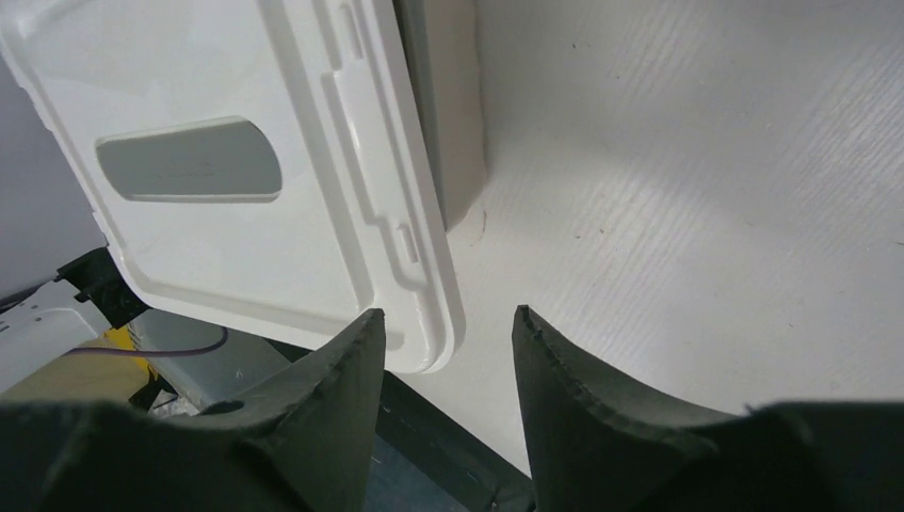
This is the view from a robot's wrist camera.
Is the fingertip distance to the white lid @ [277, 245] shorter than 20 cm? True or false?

true

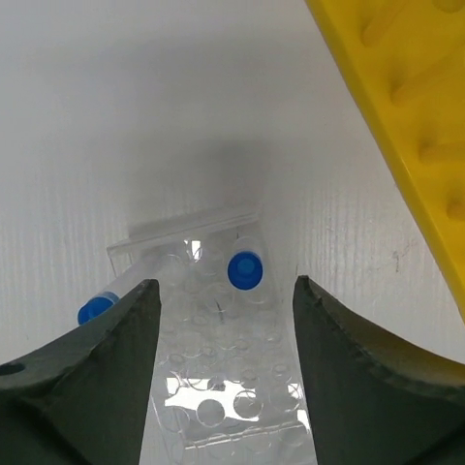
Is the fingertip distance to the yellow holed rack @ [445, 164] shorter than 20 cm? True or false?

true

